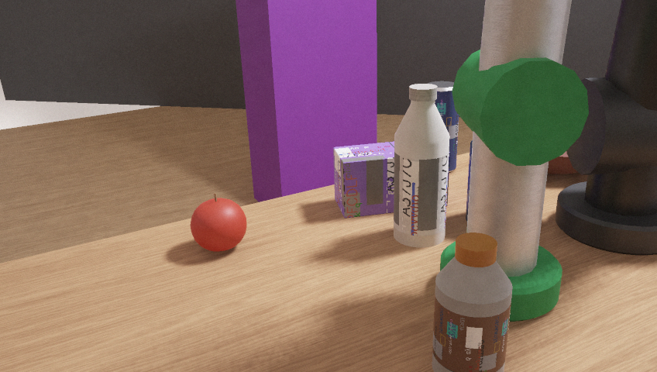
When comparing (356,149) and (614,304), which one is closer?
(614,304)

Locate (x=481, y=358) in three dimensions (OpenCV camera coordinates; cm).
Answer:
(11.5, 12.9, 42.0)

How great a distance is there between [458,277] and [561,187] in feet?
1.494

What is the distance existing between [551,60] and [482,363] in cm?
23.7

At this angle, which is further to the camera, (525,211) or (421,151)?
(421,151)

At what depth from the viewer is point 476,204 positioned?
511 mm

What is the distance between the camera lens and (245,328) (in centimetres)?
51.8

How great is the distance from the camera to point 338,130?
262.5 centimetres

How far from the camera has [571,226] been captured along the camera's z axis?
2.125 ft

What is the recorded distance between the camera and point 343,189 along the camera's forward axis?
0.712 meters

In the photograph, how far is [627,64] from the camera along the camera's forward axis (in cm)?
57.1

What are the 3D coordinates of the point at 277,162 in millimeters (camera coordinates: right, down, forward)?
(-231, -107, 2548)

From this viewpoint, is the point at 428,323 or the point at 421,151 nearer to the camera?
the point at 428,323

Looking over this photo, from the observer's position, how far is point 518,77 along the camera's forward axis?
1.422 feet

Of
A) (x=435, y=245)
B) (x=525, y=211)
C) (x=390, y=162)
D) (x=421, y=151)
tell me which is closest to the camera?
(x=525, y=211)

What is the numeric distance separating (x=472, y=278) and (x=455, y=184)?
1.404ft

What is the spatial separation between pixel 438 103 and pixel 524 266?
1.165 feet

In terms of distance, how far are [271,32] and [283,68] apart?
0.157 metres

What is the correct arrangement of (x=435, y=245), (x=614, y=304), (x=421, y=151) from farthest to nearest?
(x=435, y=245), (x=421, y=151), (x=614, y=304)

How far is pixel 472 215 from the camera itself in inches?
20.58

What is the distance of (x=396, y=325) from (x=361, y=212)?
0.772 feet

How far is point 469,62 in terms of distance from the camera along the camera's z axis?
0.510m

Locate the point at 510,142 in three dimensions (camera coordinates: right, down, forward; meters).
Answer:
(0.147, -0.035, 0.454)
